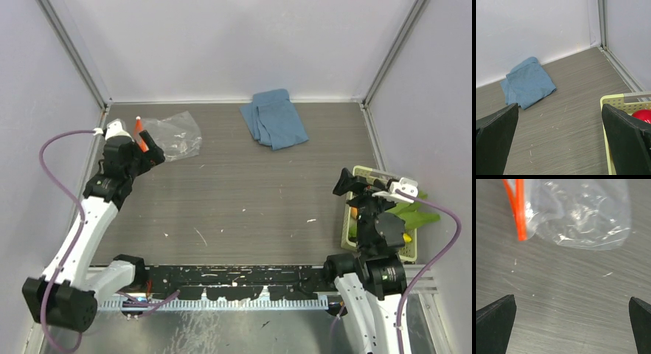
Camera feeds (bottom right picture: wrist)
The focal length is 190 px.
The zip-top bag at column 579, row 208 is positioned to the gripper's right.
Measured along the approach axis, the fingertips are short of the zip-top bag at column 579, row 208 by 11.1 inches.
